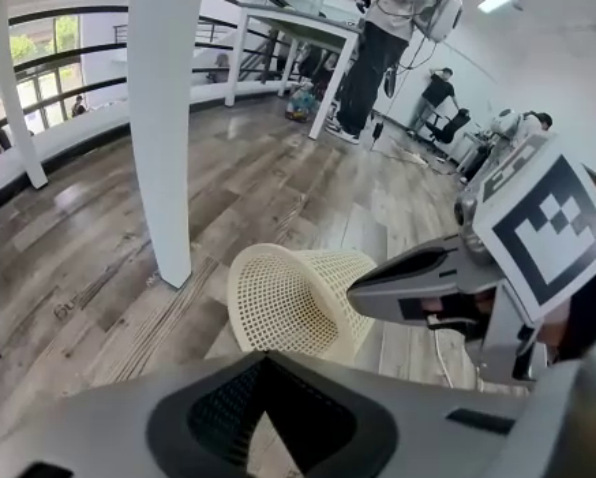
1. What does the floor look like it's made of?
Wood or wood-look planks
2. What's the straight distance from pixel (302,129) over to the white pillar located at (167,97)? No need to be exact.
1490 mm.
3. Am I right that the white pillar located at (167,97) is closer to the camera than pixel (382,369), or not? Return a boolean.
True
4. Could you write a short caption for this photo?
A gripper reaches toward a tipped-over basket in a busy workspace.
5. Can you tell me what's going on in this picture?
A robot gripper's camera looks across a wood-look floor at a cream perforated basket lying on its side, with another gripper bearing a black-and-white marker beside it and people in the background.
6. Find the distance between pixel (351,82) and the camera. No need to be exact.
1376 mm.
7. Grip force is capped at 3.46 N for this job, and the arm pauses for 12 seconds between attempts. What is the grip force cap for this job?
The grip force is capped at 3.46 N.
